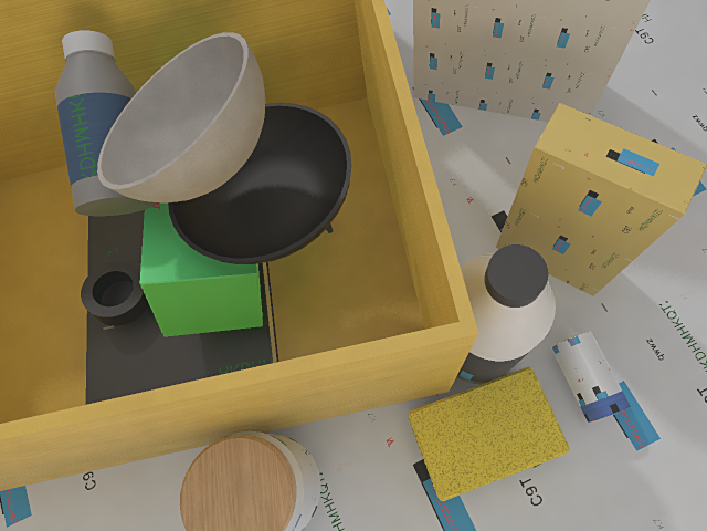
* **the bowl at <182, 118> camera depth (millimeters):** 356
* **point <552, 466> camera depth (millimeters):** 407
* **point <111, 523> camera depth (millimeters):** 429
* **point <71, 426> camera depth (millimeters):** 240
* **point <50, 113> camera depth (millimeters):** 473
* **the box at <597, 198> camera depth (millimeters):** 326
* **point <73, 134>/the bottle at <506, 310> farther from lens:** point <73, 134>
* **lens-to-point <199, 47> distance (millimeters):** 333
